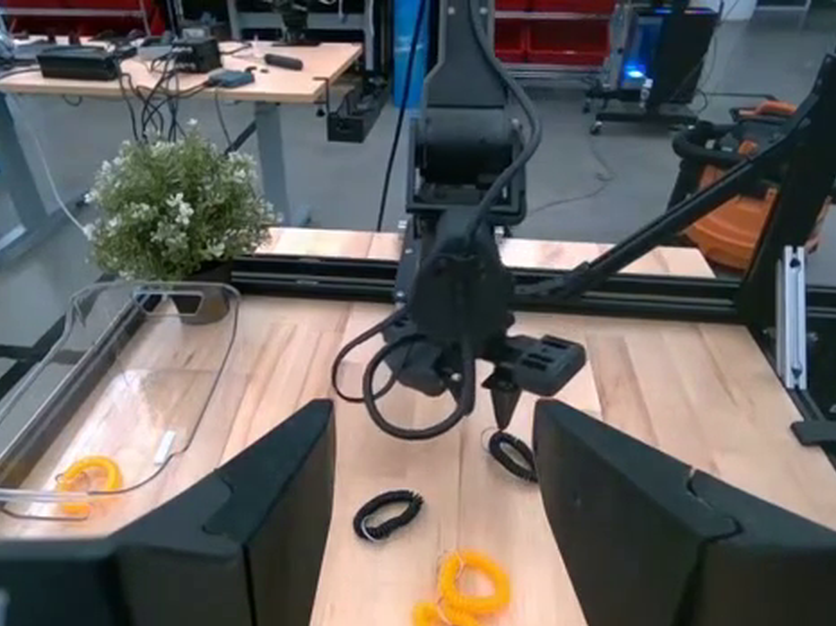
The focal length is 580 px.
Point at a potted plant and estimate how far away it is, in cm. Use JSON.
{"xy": [187, 216], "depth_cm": 57.4}
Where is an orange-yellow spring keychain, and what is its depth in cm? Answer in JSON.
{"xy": [458, 608], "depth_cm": 41.4}
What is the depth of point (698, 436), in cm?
54.8
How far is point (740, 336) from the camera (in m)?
0.669
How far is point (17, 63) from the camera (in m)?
2.034
